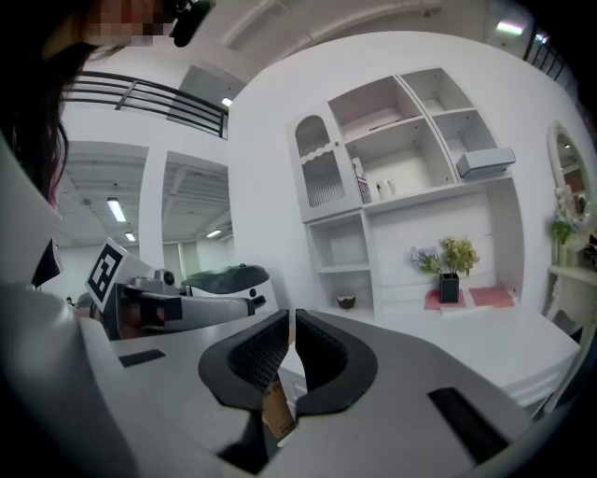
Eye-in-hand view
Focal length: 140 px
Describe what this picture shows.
A wide-angle view over a gripper's dark jaws shows a white desk with shelves above it, a pot of flowers on the desk, and part of a person at the upper left.
how much farther is the spot at pixel column 255, row 122 compared to the spot at pixel column 326, row 189
(Unit: millimeters)
about 670 millimetres
Find the distance between the spot at pixel column 187, row 290 and the camera. (Unit: millimeters)
about 743 millimetres
Depth of the point near column 384, row 188 from the viewer, in millimeters?
about 533 millimetres
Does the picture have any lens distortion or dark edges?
Yes, it has a curved fisheye look with dark corners.
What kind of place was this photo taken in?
It was taken indoors, in a bright room with white walls and white furniture.
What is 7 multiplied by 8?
It's 56.
What depth does the camera see the spot at pixel column 182, row 240 at, in millimeters?
about 5106 millimetres
